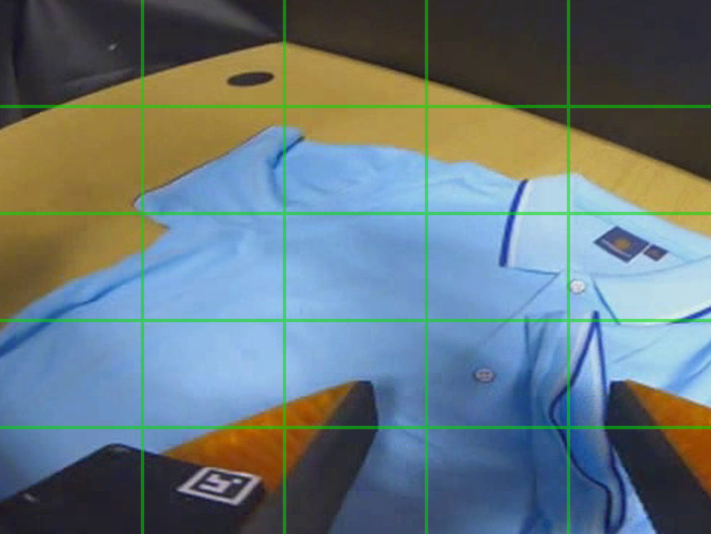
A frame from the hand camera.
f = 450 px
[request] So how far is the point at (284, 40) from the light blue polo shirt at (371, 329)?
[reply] That's roughly 56.5 cm.
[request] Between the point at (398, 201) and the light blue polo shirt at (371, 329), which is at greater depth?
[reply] I'd go with the point at (398, 201).
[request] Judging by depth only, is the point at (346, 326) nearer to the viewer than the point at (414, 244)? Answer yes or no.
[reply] yes
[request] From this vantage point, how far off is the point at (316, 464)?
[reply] It's roughly 10.3 cm from the lens.
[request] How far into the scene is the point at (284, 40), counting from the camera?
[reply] Somewhere near 59.6 cm.
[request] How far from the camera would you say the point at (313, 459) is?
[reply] 10.4 cm, roughly.
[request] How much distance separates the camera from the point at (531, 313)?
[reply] It's about 23.2 cm away.
